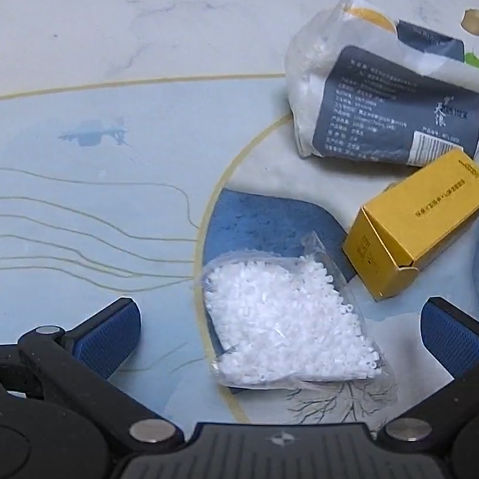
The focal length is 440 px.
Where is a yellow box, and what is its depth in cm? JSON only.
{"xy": [401, 228], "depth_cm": 16.5}
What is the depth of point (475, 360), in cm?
9.9
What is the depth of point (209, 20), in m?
0.29
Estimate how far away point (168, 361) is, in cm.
15.1
